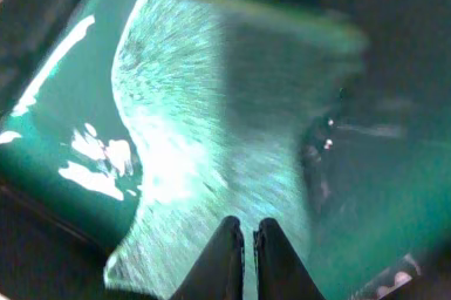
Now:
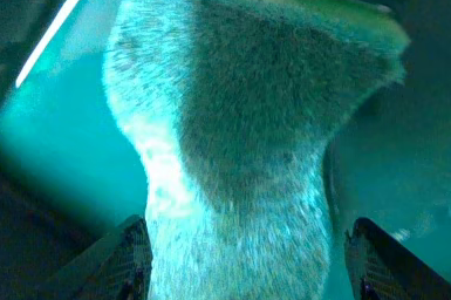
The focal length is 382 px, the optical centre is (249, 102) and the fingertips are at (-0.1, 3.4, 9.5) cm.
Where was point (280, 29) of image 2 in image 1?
[259, 33]
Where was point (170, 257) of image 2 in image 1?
[166, 239]
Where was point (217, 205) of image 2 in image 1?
[208, 184]
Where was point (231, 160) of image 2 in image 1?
[221, 143]
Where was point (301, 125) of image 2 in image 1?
[278, 111]
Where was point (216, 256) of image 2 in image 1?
[206, 231]
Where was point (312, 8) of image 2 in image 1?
[284, 17]
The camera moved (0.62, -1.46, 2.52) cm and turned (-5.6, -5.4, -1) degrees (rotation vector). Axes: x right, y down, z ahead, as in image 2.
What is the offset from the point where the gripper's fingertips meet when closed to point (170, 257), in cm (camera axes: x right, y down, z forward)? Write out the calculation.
Same point in image 1: (166, 239)
Lens distortion: small
Corrected for the turn = (166, 239) rotated by (5.6, 5.4, 1) degrees = (203, 195)
Disparity in y = 195 - 257 = -62 px
Pixels from centre = 195 - 102 = 93 px
Depth = (focal length · move down - pixels from centre · move ahead) / disparity = (382 · (-1.46) - 93 · 2.52) / (-62) = (-557.72 - 234.36) / (-62) = -792.08 / (-62) = 12.8 cm
Right of the camera = (x - centre x) · depth / focal length = (170 - 249) · 12.8 / 382 = -2.6 cm
Down from the camera = (y - centre y) · depth / focal length = (257 - 102) · 12.8 / 382 = 5.2 cm
From the fingertips = (right, down, depth) - fingertips = (-2.6, 5.2, 12.8) - (-0.1, 3.4, 9.5) = (-2.5, 1.8, 3.3) cm
Between the fingers? no
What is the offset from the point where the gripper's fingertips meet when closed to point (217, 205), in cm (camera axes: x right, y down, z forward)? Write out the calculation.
Same point in image 1: (208, 184)
Lens distortion: small
Corrected for the turn = (208, 184) rotated by (5.6, 5.4, 1) degrees = (243, 145)
Disparity in y = 145 - 205 = -60 px
Pixels from centre = 145 - 102 = 43 px
Depth = (focal length · move down - pixels from centre · move ahead) / disparity = (382 · (-1.46) - 43 · 2.52) / (-60) = (-557.72 - 108.36) / (-60) = -666.08 / (-60) = 11.1 cm
Right of the camera = (x - centre x) · depth / focal length = (217 - 249) · 11.1 / 382 = -0.9 cm
Down from the camera = (y - centre y) · depth / focal length = (205 - 102) · 11.1 / 382 = 3.0 cm
From the fingertips = (right, down, depth) - fingertips = (-0.9, 3.0, 11.1) - (-0.1, 3.4, 9.5) = (-0.8, -0.4, 1.6) cm
Between the fingers? no
